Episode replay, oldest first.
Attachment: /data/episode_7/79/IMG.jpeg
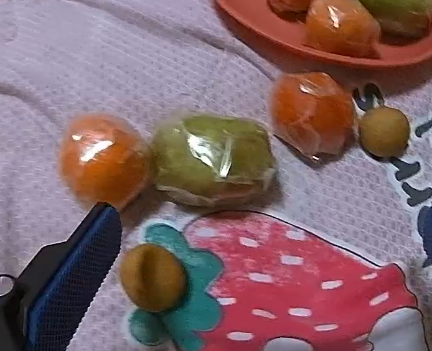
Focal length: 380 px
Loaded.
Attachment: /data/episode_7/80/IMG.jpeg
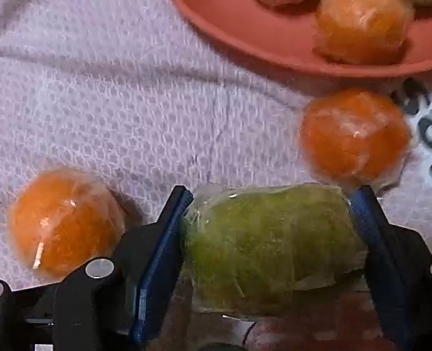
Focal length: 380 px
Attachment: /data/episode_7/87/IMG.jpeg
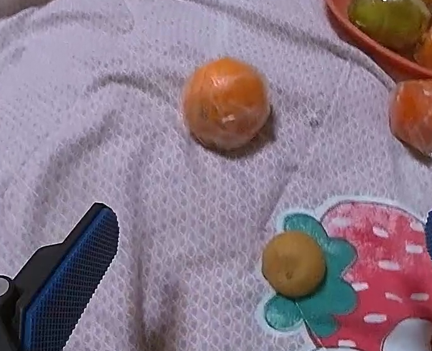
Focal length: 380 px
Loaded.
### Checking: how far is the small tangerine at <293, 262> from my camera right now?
14.8 cm.

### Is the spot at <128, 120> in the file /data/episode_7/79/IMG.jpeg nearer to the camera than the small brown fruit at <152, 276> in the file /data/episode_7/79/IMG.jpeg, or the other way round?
The small brown fruit at <152, 276> in the file /data/episode_7/79/IMG.jpeg.

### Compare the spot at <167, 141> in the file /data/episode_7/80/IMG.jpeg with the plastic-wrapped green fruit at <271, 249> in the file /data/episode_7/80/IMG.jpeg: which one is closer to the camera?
The plastic-wrapped green fruit at <271, 249> in the file /data/episode_7/80/IMG.jpeg.

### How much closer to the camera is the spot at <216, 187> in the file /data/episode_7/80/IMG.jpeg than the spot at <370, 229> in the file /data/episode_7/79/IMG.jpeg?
3.9 cm.

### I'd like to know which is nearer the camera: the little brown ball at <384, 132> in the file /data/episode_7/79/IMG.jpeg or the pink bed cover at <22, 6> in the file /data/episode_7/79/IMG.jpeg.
The little brown ball.

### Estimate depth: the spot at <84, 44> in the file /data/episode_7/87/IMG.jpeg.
21.5 cm.

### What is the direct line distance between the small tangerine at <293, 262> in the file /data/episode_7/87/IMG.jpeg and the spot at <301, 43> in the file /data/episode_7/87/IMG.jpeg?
12.8 cm.

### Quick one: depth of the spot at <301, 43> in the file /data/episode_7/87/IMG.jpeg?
20.9 cm.

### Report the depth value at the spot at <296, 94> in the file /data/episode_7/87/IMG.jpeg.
19.3 cm.

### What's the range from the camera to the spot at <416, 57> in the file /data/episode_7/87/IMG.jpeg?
19.8 cm.

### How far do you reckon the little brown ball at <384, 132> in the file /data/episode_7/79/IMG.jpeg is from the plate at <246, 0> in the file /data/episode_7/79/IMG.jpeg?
11.3 cm.

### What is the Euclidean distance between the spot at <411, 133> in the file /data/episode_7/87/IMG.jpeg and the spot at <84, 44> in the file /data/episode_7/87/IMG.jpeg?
19.3 cm.

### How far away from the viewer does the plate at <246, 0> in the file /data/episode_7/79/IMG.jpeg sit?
20.9 cm.

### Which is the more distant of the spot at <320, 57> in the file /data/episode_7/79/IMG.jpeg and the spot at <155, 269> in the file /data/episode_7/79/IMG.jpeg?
The spot at <320, 57> in the file /data/episode_7/79/IMG.jpeg.

